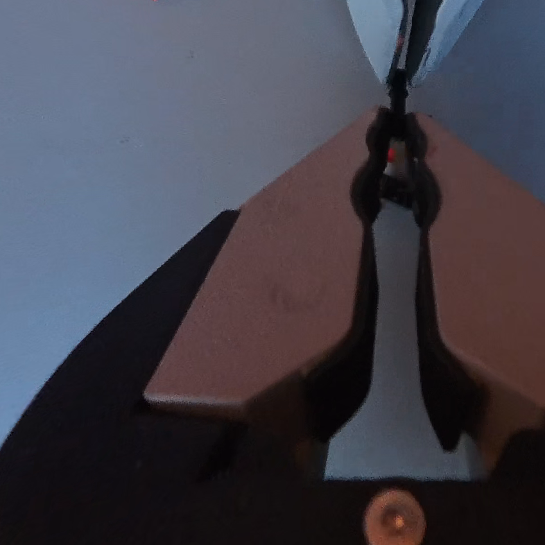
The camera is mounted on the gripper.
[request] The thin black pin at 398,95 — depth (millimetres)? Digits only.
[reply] 138
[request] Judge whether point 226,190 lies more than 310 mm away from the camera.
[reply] no
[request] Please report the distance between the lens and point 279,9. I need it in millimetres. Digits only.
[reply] 169
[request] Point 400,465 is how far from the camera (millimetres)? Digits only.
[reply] 187
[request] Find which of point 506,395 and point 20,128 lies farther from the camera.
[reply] point 20,128
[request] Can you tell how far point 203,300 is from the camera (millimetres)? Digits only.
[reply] 86
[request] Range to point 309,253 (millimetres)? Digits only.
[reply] 89
